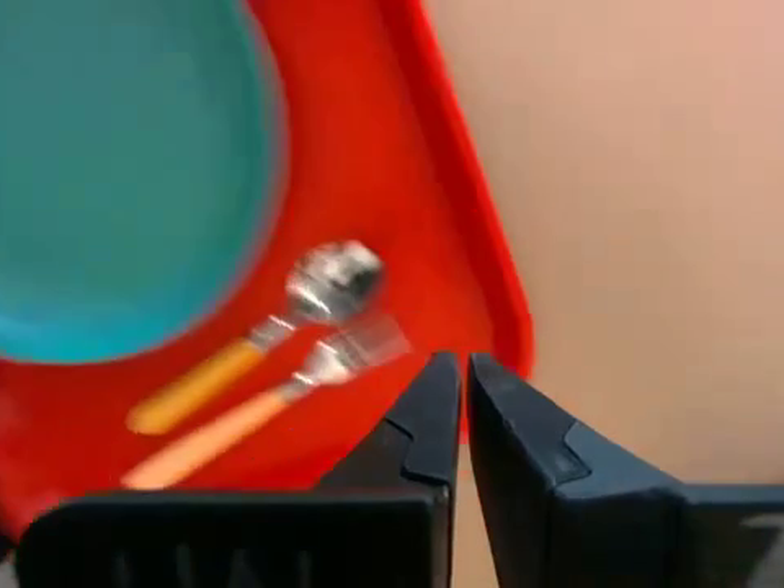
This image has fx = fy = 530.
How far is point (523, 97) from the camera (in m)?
0.368
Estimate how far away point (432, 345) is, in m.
0.391
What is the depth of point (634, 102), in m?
0.370
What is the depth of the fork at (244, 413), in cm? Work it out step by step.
True span ~ 24.0 cm
Edge pixels: (123, 483), (397, 327)
Span in the image = sqrt((397 - 123)**2 + (483 - 327)**2) = 315 px
Distance from the camera = focal length * true span / span in the image = 530 * 24.0 / 315 = 40.4 cm
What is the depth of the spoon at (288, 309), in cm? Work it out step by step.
True span ~ 20.5 cm
Edge pixels: (141, 402), (376, 254)
Span in the image = sqrt((376 - 141)**2 + (402 - 254)**2) = 278 px
Distance from the camera = focal length * true span / span in the image = 530 * 20.5 / 278 = 39.1 cm
